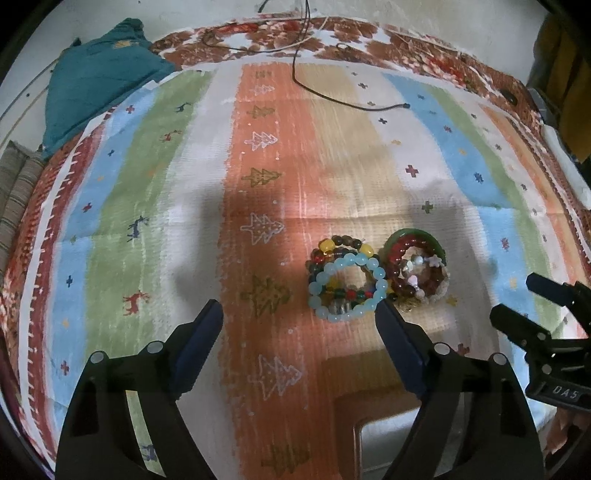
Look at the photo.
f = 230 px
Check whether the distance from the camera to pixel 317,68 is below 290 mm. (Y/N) N
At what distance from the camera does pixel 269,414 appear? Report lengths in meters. Its depth is about 0.141 m.
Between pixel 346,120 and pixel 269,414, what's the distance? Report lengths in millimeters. Roughly 363 mm.
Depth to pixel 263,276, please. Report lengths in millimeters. That's 195 mm.
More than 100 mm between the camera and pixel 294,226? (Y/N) Y
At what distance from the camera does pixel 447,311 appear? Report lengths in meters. It's 0.191 m away.
